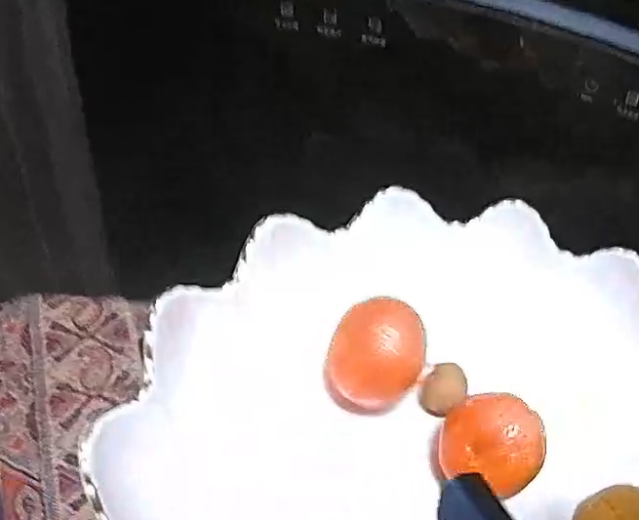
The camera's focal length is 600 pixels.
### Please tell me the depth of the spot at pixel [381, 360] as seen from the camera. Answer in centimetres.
25.3 centimetres.

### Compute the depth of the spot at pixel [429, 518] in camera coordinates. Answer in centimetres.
Its depth is about 23.7 centimetres.

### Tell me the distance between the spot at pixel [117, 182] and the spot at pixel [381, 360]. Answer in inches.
Estimated: 13.3 inches.

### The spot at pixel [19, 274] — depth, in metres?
Estimated at 0.505 metres.

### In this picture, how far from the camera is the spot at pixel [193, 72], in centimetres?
Roughly 40.6 centimetres.

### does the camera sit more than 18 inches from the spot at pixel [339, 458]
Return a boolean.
false

